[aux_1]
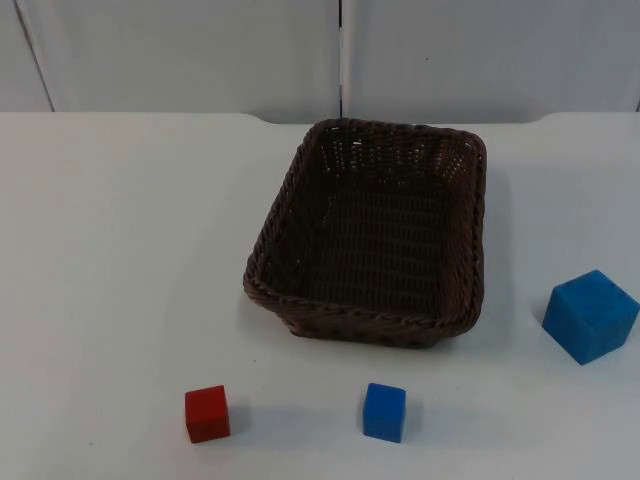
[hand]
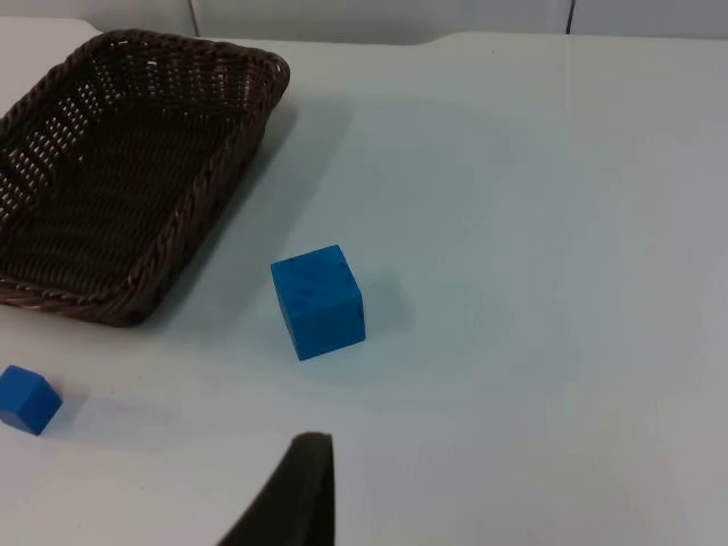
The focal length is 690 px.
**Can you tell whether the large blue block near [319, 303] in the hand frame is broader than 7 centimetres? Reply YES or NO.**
NO.

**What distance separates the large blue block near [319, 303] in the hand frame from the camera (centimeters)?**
That's 44.0 centimetres.

